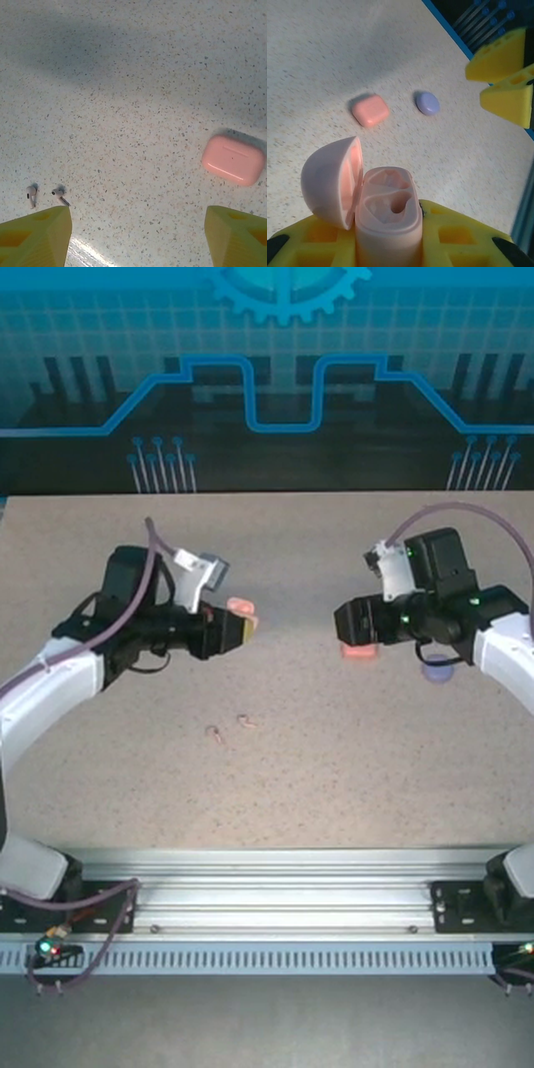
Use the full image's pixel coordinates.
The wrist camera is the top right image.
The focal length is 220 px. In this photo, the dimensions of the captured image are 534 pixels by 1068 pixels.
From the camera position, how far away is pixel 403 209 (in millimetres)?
75

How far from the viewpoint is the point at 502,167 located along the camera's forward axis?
495 mm

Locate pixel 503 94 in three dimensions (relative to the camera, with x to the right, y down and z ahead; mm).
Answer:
(75, -29, 162)

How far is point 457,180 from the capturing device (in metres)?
0.40

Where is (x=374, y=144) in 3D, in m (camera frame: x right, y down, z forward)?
(-0.040, 0.017, 0.329)

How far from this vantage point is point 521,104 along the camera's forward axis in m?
0.16

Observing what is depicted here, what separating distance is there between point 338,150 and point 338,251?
0.03 metres

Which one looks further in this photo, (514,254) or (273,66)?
(273,66)

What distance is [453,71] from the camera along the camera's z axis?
56.1cm

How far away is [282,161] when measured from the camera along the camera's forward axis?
0.804 feet

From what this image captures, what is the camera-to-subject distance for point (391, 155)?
33.8 centimetres

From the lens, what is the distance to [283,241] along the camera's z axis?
5.9 cm

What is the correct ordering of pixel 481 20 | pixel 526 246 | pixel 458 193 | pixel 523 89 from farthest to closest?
pixel 481 20, pixel 526 246, pixel 458 193, pixel 523 89

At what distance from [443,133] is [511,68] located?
0.22m

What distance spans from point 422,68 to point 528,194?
0.37 meters

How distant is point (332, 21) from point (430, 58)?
0.24 metres

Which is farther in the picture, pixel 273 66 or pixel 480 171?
pixel 480 171
